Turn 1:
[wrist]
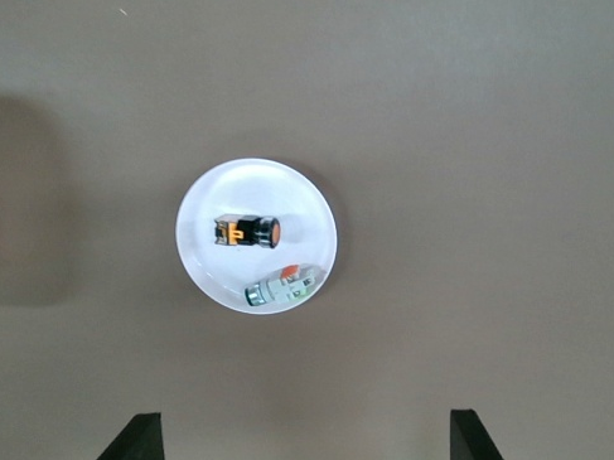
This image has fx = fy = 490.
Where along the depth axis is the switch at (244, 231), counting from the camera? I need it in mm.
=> 539 mm
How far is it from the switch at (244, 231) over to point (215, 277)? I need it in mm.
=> 88 mm
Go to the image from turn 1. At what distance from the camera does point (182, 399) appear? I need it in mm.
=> 648 mm
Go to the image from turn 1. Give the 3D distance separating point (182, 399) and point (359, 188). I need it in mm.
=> 363 mm
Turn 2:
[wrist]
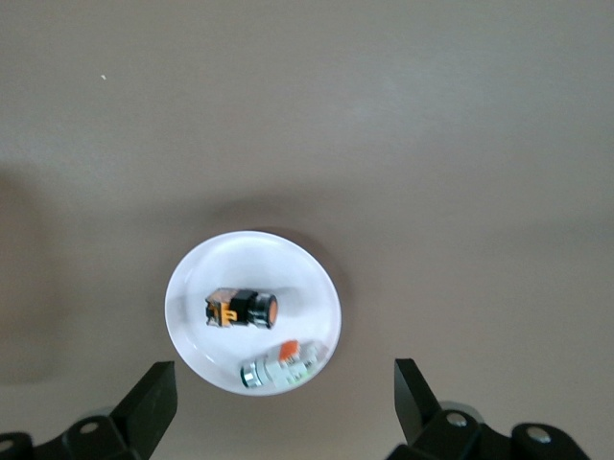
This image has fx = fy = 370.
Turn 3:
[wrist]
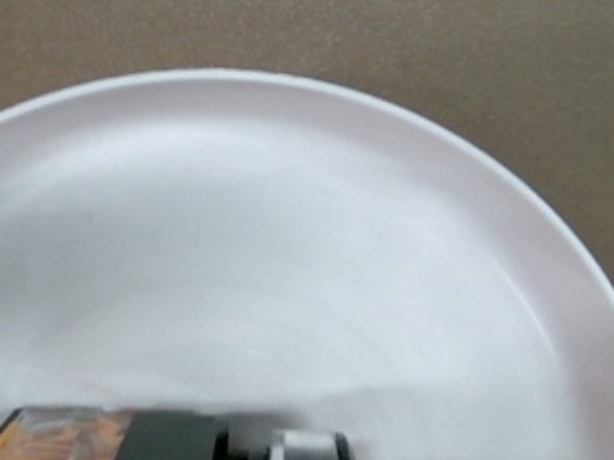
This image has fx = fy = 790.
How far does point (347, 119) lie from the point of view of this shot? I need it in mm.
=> 147 mm
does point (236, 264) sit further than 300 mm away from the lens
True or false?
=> False
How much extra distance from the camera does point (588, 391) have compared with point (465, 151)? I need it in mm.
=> 25 mm
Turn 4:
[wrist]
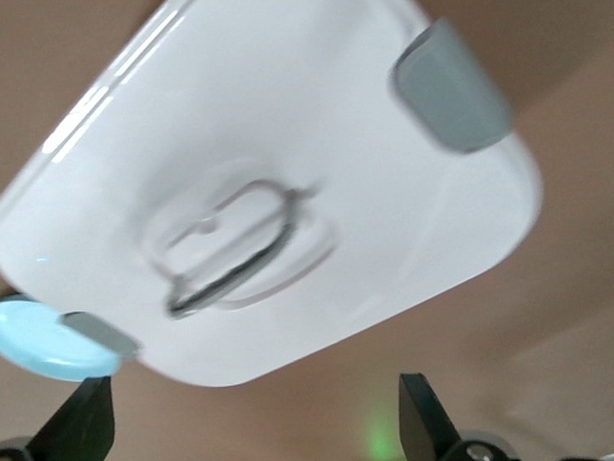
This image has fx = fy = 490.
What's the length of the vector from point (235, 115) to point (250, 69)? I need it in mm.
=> 27 mm
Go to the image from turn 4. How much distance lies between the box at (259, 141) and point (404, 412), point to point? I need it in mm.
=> 155 mm
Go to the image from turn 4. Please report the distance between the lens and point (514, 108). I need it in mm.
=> 398 mm
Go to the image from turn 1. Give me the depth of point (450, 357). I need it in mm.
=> 591 mm
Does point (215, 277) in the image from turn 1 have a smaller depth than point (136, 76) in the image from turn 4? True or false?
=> False
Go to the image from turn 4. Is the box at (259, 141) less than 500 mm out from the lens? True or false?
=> True
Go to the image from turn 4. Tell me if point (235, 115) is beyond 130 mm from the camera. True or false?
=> True
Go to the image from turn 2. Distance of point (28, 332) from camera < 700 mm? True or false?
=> True
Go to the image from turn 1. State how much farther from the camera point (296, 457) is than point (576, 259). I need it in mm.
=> 110 mm
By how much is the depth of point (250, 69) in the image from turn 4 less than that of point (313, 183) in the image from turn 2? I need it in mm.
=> 150 mm
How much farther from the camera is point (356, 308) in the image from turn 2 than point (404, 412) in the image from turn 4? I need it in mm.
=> 253 mm
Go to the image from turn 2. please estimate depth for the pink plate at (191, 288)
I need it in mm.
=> 398 mm
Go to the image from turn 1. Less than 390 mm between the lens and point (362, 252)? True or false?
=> False
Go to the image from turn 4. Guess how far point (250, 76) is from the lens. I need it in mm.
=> 224 mm
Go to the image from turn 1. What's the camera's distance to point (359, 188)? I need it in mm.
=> 552 mm
